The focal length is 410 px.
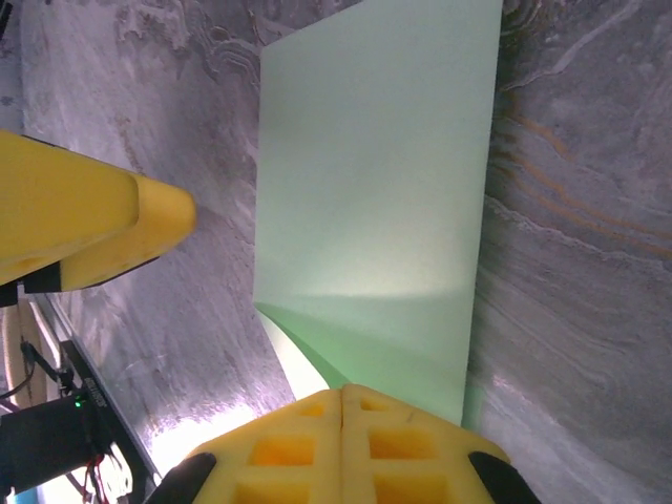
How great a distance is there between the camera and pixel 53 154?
10.0 centimetres

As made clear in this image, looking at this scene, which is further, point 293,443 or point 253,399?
point 253,399

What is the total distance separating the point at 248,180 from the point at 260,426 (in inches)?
4.73

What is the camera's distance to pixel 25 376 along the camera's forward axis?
0.473 metres

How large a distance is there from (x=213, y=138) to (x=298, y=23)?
0.228 ft

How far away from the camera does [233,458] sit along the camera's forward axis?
63 mm

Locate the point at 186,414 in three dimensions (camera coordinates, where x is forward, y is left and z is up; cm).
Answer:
(23.9, 8.8, -9.5)

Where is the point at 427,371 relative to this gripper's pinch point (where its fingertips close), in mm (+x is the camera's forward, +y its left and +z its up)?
(23, -25, 2)

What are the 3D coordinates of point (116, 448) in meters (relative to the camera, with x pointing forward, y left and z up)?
(0.318, 0.174, -0.154)

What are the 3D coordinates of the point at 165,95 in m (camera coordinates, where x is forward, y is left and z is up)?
(0.220, 0.093, 0.085)

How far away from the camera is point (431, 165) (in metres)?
0.110

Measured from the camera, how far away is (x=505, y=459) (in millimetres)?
62

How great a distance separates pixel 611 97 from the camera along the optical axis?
8.2 centimetres

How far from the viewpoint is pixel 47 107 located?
1.315 ft

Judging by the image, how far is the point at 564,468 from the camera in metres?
0.095

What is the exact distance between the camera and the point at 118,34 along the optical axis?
259 mm

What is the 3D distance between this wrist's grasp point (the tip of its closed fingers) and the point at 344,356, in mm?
45

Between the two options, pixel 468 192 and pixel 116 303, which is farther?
pixel 116 303

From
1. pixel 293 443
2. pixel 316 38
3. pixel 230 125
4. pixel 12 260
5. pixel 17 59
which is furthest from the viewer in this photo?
pixel 17 59

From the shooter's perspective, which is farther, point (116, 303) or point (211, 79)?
point (116, 303)

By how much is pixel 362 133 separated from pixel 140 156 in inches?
7.17

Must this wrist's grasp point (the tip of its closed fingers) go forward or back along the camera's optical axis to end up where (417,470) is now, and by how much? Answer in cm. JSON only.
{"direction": "back", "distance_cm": 3.4}

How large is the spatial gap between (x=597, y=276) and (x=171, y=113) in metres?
0.210

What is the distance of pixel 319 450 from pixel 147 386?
258 mm

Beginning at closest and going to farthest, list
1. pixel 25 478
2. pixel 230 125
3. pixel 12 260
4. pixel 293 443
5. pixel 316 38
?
pixel 293 443 < pixel 12 260 < pixel 316 38 < pixel 230 125 < pixel 25 478

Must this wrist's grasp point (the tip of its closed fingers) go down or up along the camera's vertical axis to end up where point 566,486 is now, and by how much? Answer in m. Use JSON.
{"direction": "down", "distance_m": 0.019}
